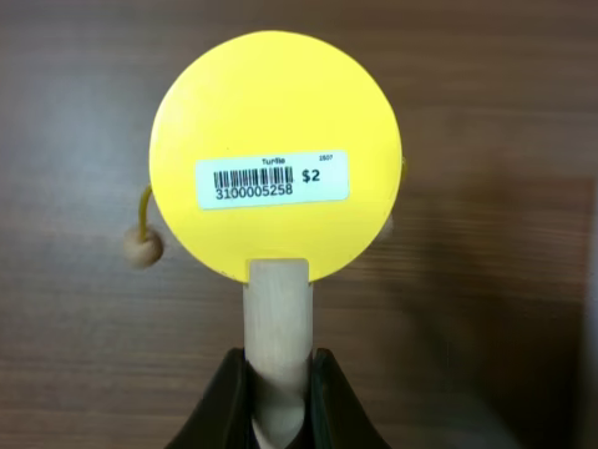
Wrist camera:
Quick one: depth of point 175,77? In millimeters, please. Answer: 234
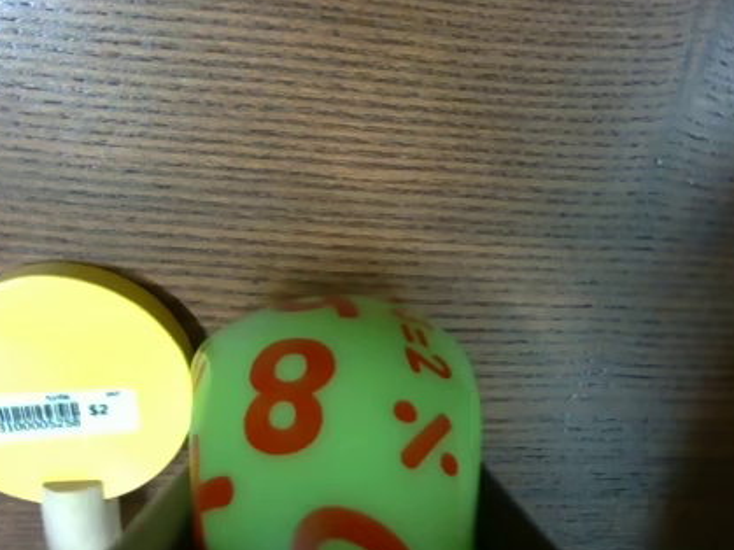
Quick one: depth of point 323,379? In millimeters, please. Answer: 71
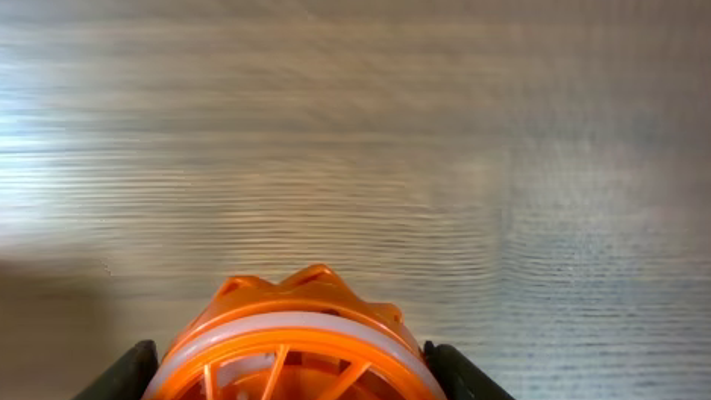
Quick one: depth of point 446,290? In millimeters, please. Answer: 191
